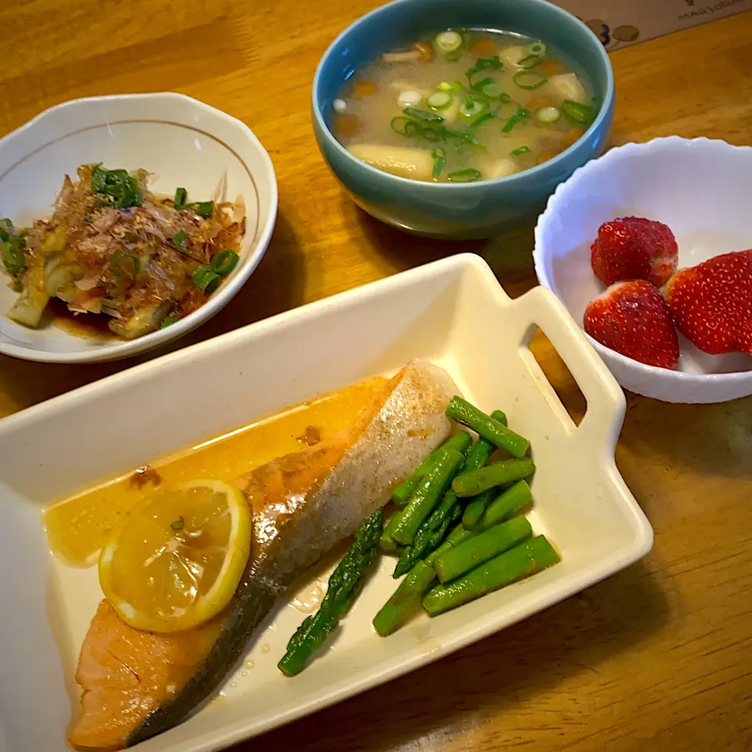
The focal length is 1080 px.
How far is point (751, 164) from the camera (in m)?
0.407
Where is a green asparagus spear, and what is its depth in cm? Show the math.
Pixel: (335, 597)
Edge pixels: (288, 675), (382, 517)
Size in pixels = √((382 - 288)² + (675 - 517)²) = 184 px
Actual size ≈ 6.0 cm
Depth = focal length · actual size / size in pixels = 1080 · 6.0 / 184 = 35.2 cm
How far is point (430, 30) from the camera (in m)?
0.447
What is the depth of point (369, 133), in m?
0.430
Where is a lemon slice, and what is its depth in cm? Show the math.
Pixel: (178, 557)
Edge pixels: (120, 615), (240, 493)
Size in pixels = √((240 - 120)² + (615 - 493)²) = 171 px
Actual size ≈ 5.6 cm
Depth = focal length · actual size / size in pixels = 1080 · 5.6 / 171 = 35.4 cm
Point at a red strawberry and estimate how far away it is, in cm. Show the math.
Pixel: (634, 323)
Edge pixels: (598, 297), (678, 356)
Size in pixels = √((678 - 598)² + (356 - 297)²) = 99 px
Actual size ≈ 3.4 cm
Depth = focal length · actual size / size in pixels = 1080 · 3.4 / 99 = 37.1 cm
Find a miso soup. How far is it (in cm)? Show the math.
Pixel: (463, 106)
Edge pixels: (331, 118), (592, 97)
Size in pixels = √((592 - 331)² + (118 - 97)²) = 262 px
Actual size ≈ 10.5 cm
Depth = focal length · actual size / size in pixels = 1080 · 10.5 / 262 = 43.3 cm
